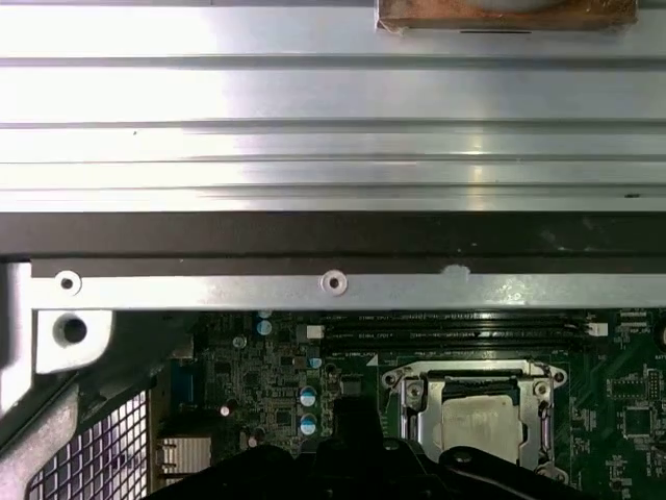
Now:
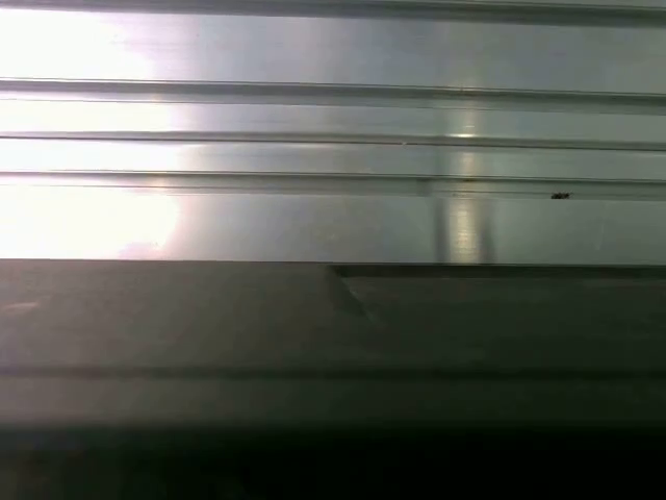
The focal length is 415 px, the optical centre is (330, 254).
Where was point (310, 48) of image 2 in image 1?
[449, 92]
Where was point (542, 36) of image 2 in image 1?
[616, 80]
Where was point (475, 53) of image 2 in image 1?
[567, 93]
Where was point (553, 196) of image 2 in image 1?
[625, 196]
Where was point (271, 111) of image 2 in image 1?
[419, 138]
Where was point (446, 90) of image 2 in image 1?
[547, 120]
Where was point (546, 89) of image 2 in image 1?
[620, 117]
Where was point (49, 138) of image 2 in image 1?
[256, 160]
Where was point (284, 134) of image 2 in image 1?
[428, 155]
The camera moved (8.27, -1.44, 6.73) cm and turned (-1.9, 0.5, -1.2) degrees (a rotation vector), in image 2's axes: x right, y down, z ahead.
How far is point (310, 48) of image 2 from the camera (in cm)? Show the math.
Match in image 1: (449, 92)
Lens distortion: small
With the camera's turn undone = (449, 92) rotated by (1.9, -0.5, 1.2) degrees = (450, 79)
Disparity in x = 450 − 310 = 140 px
Pixels from centre = 450 − 330 = 120 px
Depth = (focal length × move right − pixels from centre × move ahead) ÷ disparity = (415 × 8.27 − 120 × 6.73) ÷ 140 = (3432.05 − 807.6) ÷ 140 = 2624.45 ÷ 140 = 18.7 cm
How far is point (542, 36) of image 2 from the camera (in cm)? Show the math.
Match in image 1: (616, 80)
Lens distortion: small
With the camera's turn undone = (616, 80) rotated by (1.9, -0.5, 1.2) degrees = (618, 71)
Disparity in x = 618 − 542 = 76 px
Pixels from centre = 618 − 330 = 288 px
Depth = (focal length × move right − pixels from centre × move ahead) ÷ disparity = (415 × 8.27 − 288 × 6.73) ÷ 76 = (3432.05 − 1938.24) ÷ 76 = 1493.81 ÷ 76 = 19.7 cm
